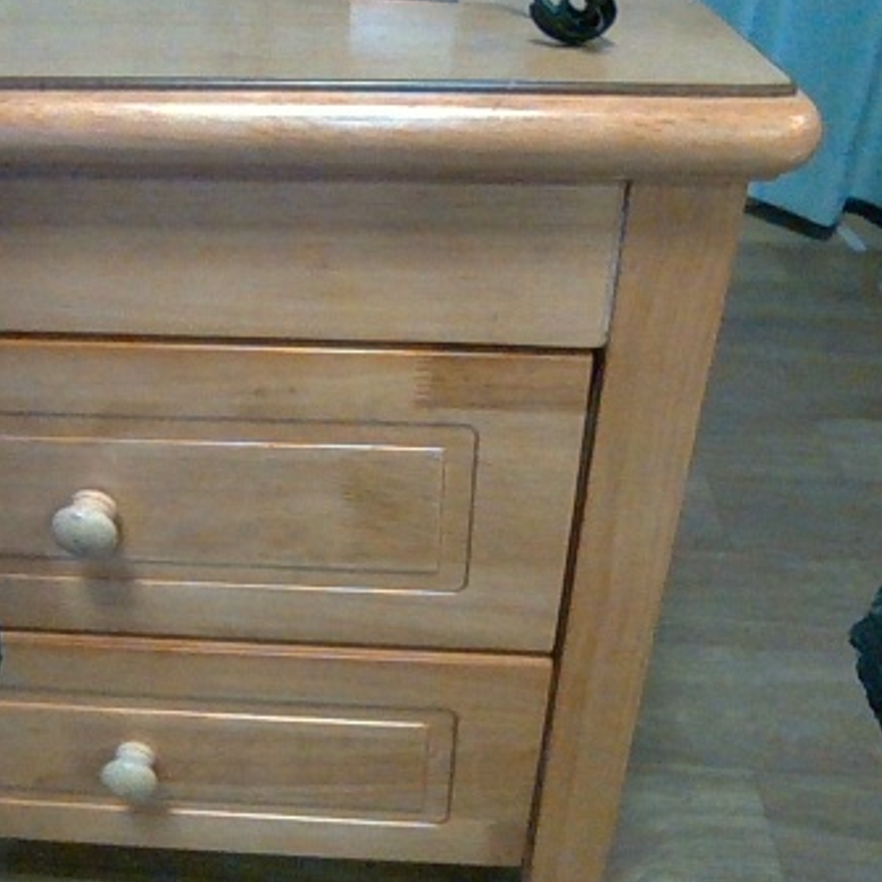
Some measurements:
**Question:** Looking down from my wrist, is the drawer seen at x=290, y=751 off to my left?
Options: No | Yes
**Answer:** Yes

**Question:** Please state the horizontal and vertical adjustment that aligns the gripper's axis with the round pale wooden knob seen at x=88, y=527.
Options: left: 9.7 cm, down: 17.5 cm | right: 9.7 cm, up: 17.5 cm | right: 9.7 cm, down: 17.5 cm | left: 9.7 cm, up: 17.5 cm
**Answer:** left: 9.7 cm, down: 17.5 cm

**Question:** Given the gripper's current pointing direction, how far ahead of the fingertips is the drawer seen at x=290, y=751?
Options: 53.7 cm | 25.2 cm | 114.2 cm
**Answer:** 25.2 cm

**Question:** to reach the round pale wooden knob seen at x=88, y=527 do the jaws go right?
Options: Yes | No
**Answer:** No

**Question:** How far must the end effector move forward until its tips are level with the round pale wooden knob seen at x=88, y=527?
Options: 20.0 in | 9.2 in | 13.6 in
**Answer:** 9.2 in

